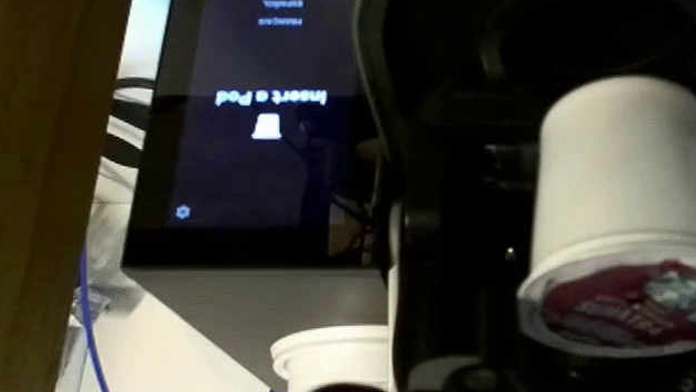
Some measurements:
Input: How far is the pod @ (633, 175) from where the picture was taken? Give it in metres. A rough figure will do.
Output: 0.15 metres
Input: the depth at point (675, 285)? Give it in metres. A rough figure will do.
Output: 0.14 metres
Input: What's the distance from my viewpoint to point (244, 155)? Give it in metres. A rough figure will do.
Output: 0.27 metres
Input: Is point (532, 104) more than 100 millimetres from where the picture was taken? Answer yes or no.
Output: yes
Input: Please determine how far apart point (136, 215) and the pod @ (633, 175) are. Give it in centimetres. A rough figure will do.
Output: 17 centimetres
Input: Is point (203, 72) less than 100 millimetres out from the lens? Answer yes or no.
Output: no
